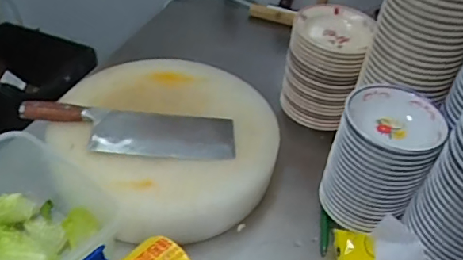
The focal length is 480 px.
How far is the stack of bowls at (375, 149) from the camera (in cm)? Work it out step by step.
Edge pixels: (405, 87), (359, 231)
True span ~ 24.1 cm
Span in the image = sqrt((405 - 359)**2 + (231 - 87)**2) = 151 px
Distance from the camera = focal length * true span / span in the image = 480 * 24.1 / 151 = 76.6 cm
